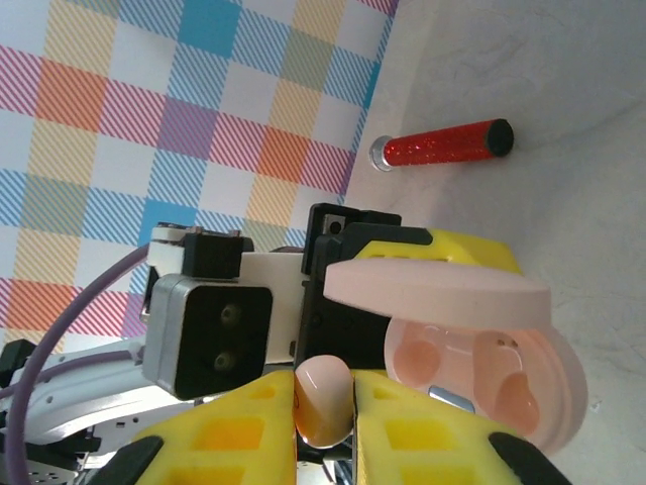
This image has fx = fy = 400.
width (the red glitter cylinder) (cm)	3.6
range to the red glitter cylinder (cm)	39.4
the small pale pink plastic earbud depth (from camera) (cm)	8.4
